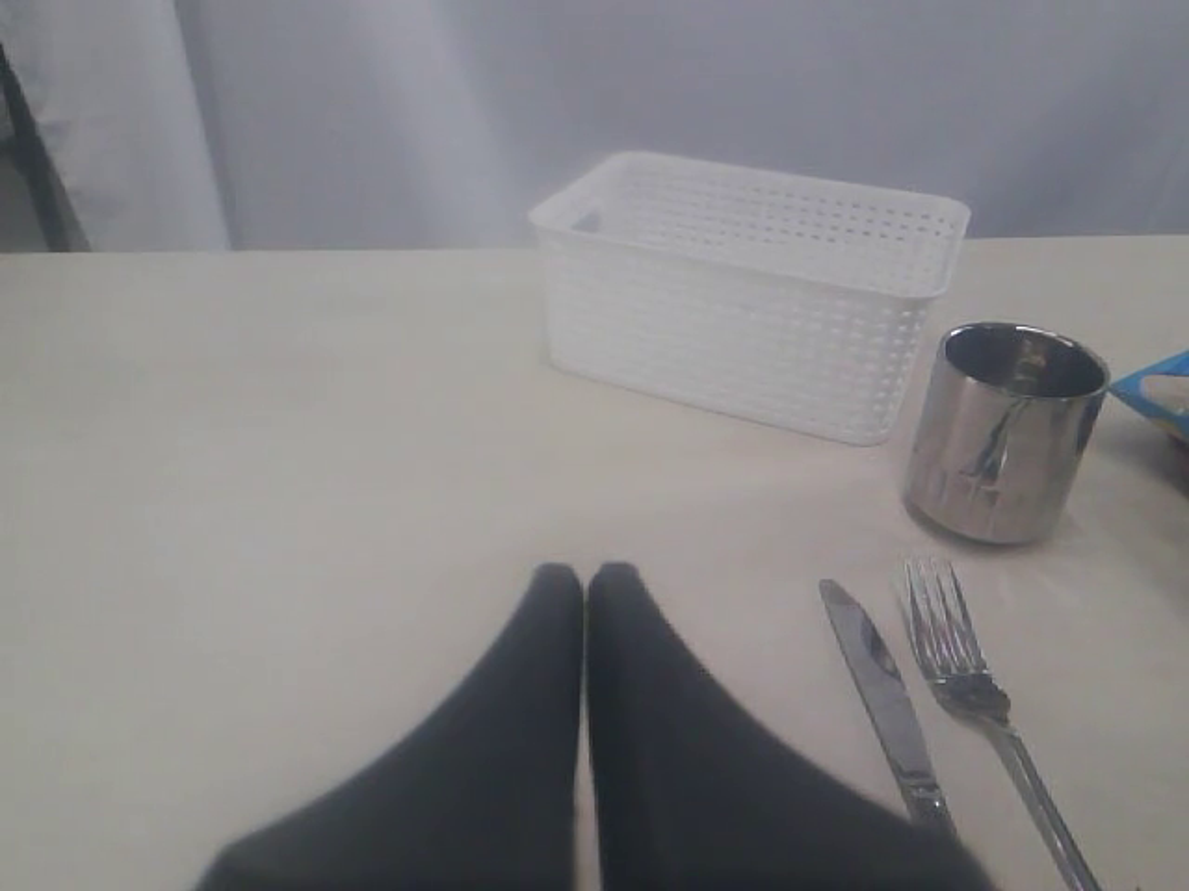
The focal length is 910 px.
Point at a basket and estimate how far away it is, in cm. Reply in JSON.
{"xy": [744, 286], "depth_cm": 44.7}
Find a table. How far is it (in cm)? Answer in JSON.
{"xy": [281, 466], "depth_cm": 45.8}
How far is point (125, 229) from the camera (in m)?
0.77
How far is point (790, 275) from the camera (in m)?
0.44
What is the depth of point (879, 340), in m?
0.44
